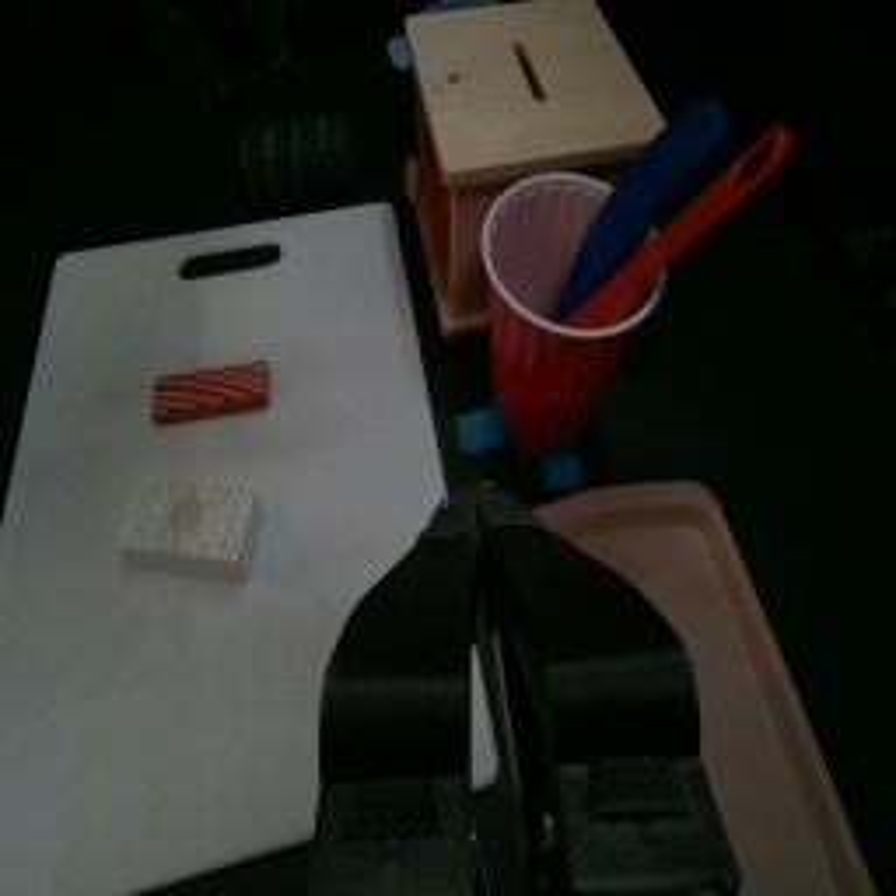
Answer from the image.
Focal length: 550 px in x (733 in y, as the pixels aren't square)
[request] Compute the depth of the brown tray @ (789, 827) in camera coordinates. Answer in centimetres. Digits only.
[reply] 28
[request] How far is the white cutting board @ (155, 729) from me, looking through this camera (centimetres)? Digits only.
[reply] 30
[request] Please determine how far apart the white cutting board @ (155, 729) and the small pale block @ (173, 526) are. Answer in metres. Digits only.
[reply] 0.09
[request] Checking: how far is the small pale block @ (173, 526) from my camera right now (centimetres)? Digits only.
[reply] 34
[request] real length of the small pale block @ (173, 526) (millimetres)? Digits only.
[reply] 84
